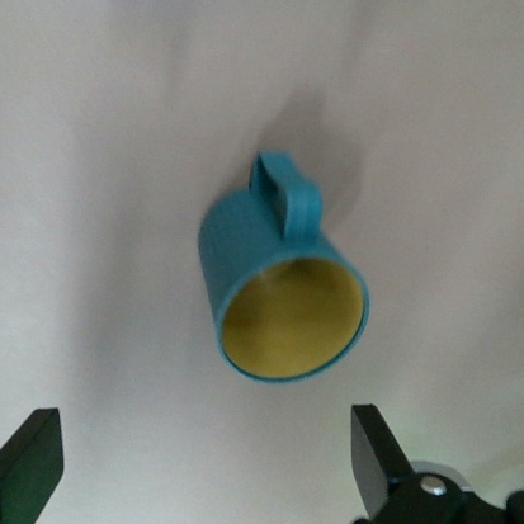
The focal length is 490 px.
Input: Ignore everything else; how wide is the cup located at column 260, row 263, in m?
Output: Around 0.067 metres across.
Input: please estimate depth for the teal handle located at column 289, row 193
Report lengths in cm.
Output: Maybe 22.0 centimetres.
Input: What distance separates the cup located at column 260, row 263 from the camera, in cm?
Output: Somewhere near 22.0 centimetres.
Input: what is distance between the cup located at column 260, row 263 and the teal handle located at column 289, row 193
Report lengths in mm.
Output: About 34 millimetres.
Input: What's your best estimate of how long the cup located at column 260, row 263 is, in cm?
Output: Looks like 11.3 centimetres.
